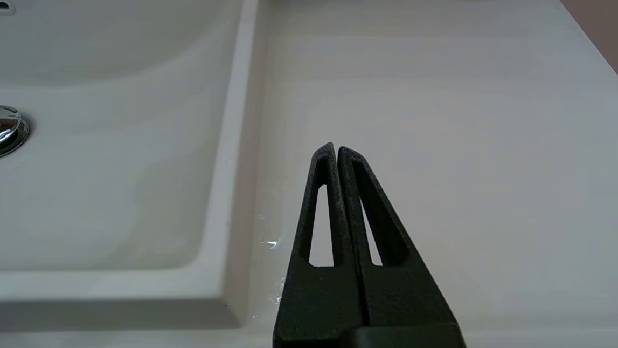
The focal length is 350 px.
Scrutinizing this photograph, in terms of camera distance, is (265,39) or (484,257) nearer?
(484,257)

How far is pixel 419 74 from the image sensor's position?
36.4cm

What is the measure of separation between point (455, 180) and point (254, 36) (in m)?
0.218

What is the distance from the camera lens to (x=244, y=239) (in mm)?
242

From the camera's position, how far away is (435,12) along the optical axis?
425mm

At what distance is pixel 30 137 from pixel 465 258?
46.0 cm

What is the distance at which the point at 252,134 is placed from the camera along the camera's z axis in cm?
29.1

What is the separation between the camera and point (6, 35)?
0.393 m

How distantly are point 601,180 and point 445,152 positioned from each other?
0.436 ft

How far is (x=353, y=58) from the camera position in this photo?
37.6 centimetres

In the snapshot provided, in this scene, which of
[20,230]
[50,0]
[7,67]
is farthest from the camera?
[7,67]

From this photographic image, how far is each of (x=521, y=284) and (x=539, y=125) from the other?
0.165 metres

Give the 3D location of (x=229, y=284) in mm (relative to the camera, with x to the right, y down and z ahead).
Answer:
(-46, 63, 200)

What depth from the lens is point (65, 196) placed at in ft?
1.112

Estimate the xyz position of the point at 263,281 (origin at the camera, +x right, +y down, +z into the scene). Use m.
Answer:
(-0.033, 0.077, 0.250)

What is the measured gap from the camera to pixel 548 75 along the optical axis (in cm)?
36.4

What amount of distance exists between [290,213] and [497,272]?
0.160 meters

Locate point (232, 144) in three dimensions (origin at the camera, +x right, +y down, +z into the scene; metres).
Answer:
(-0.054, -0.021, 0.247)

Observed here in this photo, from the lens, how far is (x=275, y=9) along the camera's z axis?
425 mm

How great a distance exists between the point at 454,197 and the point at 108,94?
0.398 meters

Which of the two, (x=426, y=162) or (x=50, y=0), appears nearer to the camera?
(x=426, y=162)

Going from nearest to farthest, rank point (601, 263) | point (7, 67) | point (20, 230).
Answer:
point (601, 263)
point (20, 230)
point (7, 67)

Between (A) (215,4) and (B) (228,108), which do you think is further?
(A) (215,4)
